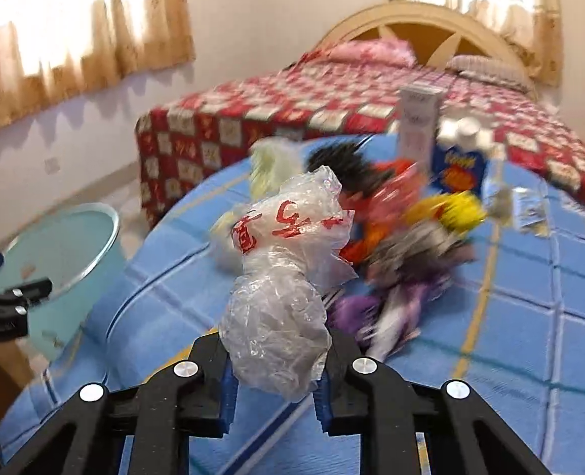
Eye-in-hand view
> Let me know the depth of the spot at [267, 186]. Measure in inches.
Around 11.7 in.
> Is the spot at [88, 28] nearer to the point the photo was taken from than the spot at [220, 302]?
Nope.
> Checking: how far is the spot at [314, 381] from my camera right now, in inches?
Around 3.4 in.
> Q: distance between the spot at [314, 381] and the spot at [220, 302], in inches?
roughly 6.4 in
> From where this photo was taken, how far away is the spot at [513, 257], in inches?
Roughly 10.5 in from the viewpoint.
